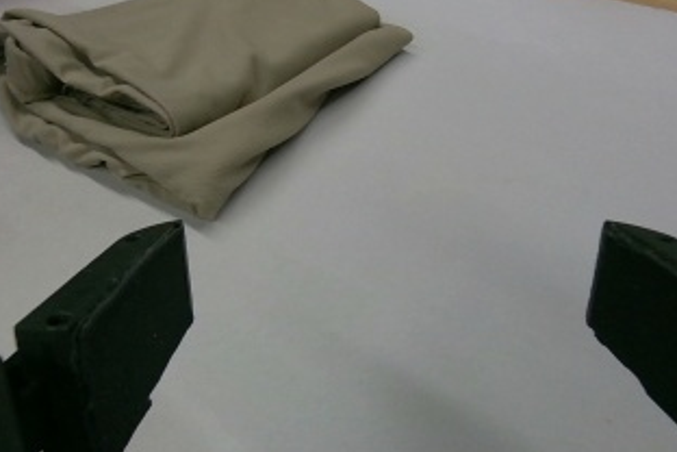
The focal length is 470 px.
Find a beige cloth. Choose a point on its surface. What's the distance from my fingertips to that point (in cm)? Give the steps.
Where the fingertips would meet: pixel (383, 238), depth ≈ 11.2 cm
Beige cloth: pixel (163, 83), depth ≈ 20.1 cm
Ahead = object depth - fingertip depth = 20.1 - 11.2 = 8.9 cm
Right of the fingertips ≈ -8.7 cm
Down from the fingertips ≈ -6.1 cm
Total distance = √(ahead² + right² + down²) = √(8.9² + (-8.7)² + (-6.1)²) = 13.9 cm
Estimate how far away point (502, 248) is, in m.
0.180
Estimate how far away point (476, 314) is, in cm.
16.1
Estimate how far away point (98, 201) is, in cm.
20.3
